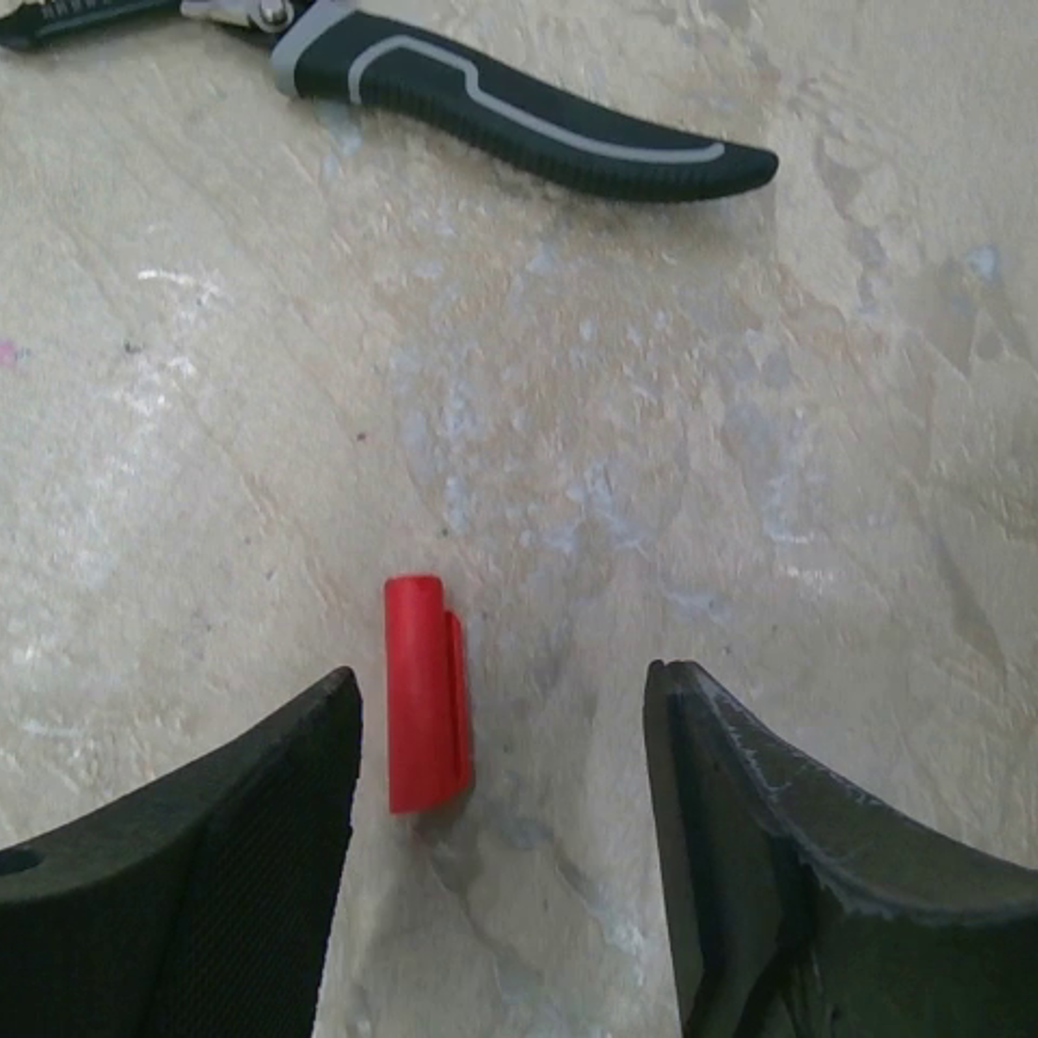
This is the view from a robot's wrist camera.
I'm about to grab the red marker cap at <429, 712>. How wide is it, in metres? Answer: ~0.014 m
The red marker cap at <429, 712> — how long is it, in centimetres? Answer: ~4.1 cm
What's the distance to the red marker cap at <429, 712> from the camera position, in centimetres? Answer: ~16.5 cm
